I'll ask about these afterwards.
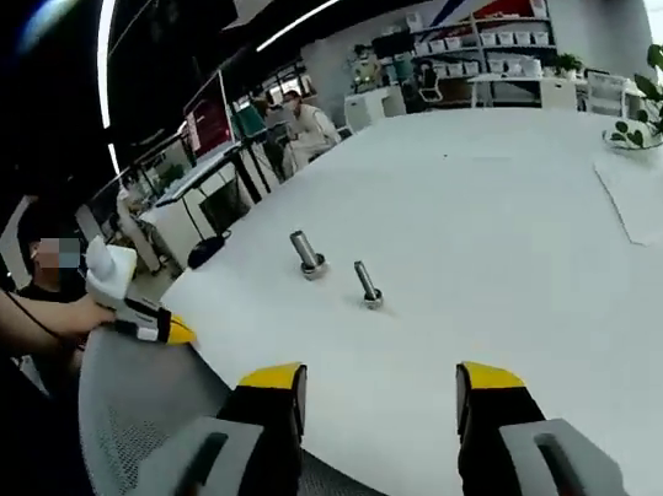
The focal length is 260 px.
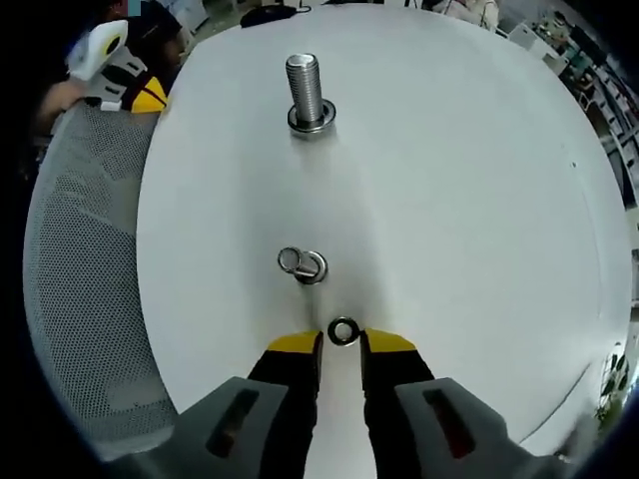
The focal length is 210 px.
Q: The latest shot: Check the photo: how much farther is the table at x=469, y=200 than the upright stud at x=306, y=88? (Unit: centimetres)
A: 3.3cm.
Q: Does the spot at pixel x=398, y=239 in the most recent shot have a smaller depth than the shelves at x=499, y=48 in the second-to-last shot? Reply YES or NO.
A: YES.
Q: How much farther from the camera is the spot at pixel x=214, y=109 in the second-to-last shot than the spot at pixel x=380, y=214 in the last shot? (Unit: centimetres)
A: 55.9cm.
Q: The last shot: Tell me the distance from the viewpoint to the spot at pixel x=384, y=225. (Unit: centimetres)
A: 13.6cm.
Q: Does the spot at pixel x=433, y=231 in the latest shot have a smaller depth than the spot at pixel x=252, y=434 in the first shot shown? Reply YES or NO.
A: NO.
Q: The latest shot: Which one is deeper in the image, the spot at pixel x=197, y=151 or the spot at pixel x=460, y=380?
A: The spot at pixel x=197, y=151.
